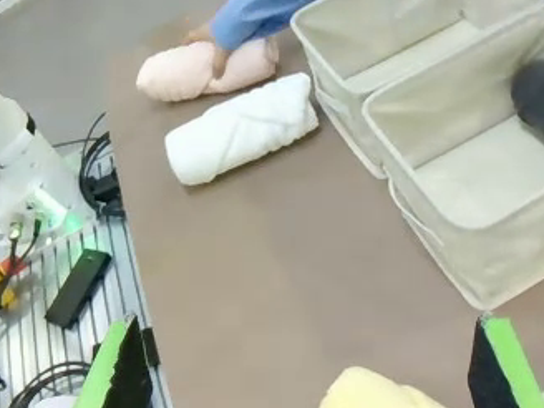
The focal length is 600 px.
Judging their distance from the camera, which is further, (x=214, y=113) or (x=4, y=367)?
(x=4, y=367)

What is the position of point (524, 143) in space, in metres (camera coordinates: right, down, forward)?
(0.308, -0.072, 0.689)

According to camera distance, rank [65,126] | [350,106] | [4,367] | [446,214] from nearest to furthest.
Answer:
[446,214], [350,106], [4,367], [65,126]

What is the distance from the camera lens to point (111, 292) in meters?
0.978

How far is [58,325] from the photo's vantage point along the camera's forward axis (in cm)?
95.2

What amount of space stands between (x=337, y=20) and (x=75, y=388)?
66.6 centimetres

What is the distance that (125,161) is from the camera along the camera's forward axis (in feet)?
3.076

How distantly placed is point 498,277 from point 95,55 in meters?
2.897

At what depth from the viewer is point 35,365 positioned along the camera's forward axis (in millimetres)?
925

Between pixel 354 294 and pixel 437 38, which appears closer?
pixel 354 294

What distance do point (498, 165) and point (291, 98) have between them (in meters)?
0.281

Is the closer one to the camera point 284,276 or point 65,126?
point 284,276

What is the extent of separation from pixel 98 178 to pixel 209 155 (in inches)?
16.81

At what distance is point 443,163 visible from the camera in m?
0.714

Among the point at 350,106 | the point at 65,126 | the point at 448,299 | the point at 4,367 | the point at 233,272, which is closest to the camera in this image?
the point at 448,299

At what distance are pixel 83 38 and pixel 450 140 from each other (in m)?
2.982

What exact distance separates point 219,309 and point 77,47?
2.907 metres

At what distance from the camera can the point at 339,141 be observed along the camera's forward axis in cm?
80.4

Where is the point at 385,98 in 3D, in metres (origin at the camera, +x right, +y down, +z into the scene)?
(0.122, -0.113, 0.636)

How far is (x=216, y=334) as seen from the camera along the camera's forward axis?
2.229 ft

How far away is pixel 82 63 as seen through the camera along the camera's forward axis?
306.2 centimetres

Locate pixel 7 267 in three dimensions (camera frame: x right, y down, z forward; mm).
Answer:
(-482, 120, 1027)

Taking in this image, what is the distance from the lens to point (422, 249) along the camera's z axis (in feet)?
2.147
